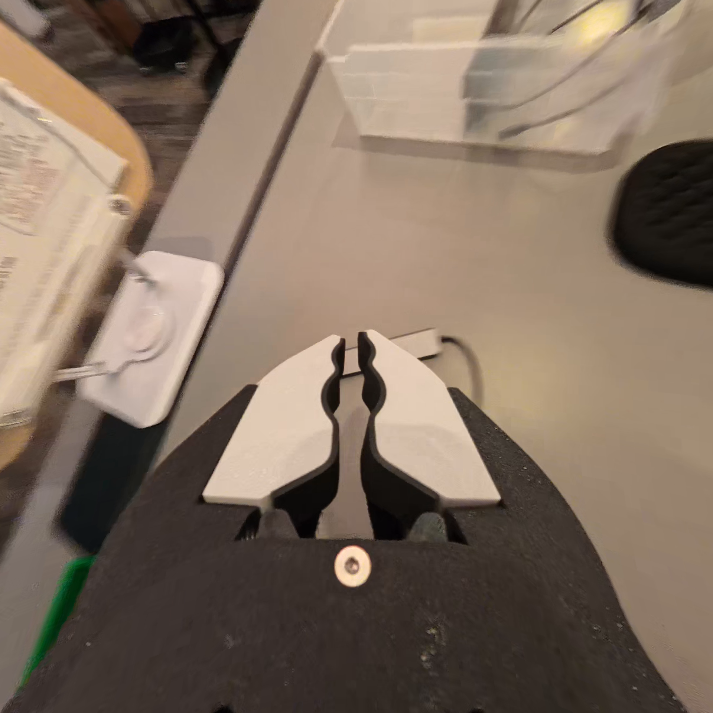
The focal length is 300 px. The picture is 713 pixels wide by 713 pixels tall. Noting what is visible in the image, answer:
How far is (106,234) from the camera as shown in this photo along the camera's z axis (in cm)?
25.3

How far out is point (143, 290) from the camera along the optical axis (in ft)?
1.383

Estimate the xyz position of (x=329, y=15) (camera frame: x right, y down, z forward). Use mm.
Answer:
(-41, -520, 455)

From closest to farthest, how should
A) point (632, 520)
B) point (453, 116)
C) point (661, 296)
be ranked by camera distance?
point (632, 520), point (661, 296), point (453, 116)

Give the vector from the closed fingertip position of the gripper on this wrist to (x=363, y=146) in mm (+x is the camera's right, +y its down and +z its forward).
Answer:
(10, -255, 231)

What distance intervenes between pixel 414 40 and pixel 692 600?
625 millimetres

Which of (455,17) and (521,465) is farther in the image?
(455,17)

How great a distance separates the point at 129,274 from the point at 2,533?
77.87 inches

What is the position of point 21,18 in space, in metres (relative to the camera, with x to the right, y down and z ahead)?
(-2.691, -2.715, 2.402)

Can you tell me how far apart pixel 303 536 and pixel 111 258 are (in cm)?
30.5

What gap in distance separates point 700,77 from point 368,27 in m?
0.329

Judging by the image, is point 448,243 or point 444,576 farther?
point 448,243

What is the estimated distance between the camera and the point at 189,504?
62 mm

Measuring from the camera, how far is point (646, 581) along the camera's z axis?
20.7 cm

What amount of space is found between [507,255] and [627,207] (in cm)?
9.5

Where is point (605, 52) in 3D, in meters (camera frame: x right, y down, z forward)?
(0.177, -0.216, 0.213)

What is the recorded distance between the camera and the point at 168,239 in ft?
1.450

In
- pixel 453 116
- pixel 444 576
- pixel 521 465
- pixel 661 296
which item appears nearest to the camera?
pixel 444 576

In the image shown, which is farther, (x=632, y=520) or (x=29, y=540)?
(x=29, y=540)

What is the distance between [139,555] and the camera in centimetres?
5.4

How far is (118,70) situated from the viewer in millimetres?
2082

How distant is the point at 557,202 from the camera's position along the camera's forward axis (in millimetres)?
288

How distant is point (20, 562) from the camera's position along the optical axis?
0.386m

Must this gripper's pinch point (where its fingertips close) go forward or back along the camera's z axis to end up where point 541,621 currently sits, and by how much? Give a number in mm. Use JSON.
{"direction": "back", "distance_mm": 100}

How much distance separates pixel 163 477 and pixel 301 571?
0.130 ft

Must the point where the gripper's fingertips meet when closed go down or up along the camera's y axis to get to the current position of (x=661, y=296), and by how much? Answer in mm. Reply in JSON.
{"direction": "up", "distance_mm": 41}

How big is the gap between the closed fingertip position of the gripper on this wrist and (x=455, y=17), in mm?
499
